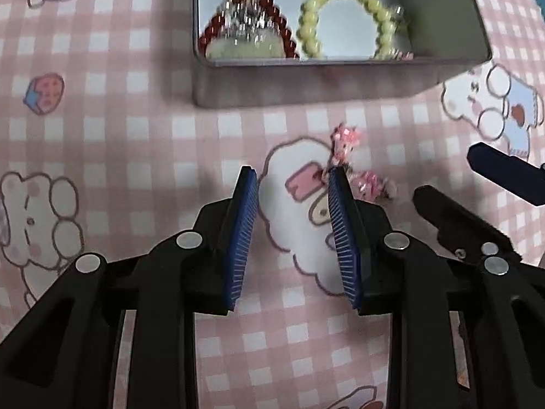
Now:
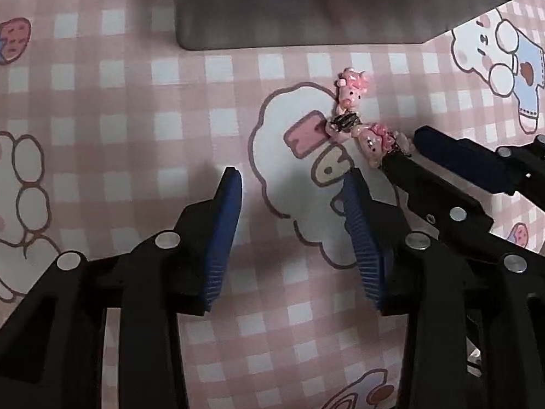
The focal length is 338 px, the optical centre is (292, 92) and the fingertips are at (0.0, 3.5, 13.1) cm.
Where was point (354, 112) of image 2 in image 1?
[347, 162]
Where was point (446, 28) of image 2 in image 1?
[437, 80]
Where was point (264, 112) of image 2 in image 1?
[269, 162]
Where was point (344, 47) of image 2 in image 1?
[340, 104]
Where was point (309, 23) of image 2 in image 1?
[309, 86]
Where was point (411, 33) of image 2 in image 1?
[403, 88]
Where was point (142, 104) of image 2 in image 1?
[164, 155]
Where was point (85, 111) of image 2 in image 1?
[114, 159]
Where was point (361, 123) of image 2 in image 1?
[353, 171]
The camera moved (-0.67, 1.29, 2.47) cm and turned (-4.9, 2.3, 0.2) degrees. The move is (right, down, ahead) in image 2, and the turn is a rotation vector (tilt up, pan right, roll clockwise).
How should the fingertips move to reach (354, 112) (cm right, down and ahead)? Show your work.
Match in image 1: (347, 162)
Lens distortion: small
With the camera's turn undone = (347, 162) rotated by (4.9, -2.3, -0.2) degrees = (333, 132)
Disparity in x = 333 − 354 = -21 px
Pixels from centre = 333 − 292 = 41 px
Depth = (focal length × move right − pixels from centre × move ahead) ÷ disparity = (338 × (-0.67) − 41 × 2.47) ÷ (-21) = (-226.46 − 101.27) ÷ (-21) = -327.73 ÷ (-21) = 15.6 cm
Right of the camera = (x − centre x) × depth ÷ focal length = (354 − 292) × 15.6 ÷ 338 = 2.9 cm
Down from the camera = (y − centre y) × depth ÷ focal length = (112 − 92) × 15.6 ÷ 338 = 0.9 cm
From the fingertips = (right, down, depth) − fingertips = (2.9, 0.9, 15.6) − (0.0, 3.5, 13.1) = (2.9, -2.6, 2.5) cm
Between the fingers? no
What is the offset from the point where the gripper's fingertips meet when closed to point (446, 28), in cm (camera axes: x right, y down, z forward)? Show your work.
Match in image 1: (437, 80)
Lens distortion: too large to triangulate
Depth by eye ≈ 16.2 cm
Right of the camera ≈ 8.1 cm
Down from the camera ≈ -3.3 cm
From the fingertips = (right, down, depth) − fingertips = (8.1, -3.3, 16.2) − (0.0, 3.5, 13.1) = (8.1, -6.8, 3.1) cm
Between the fingers? no
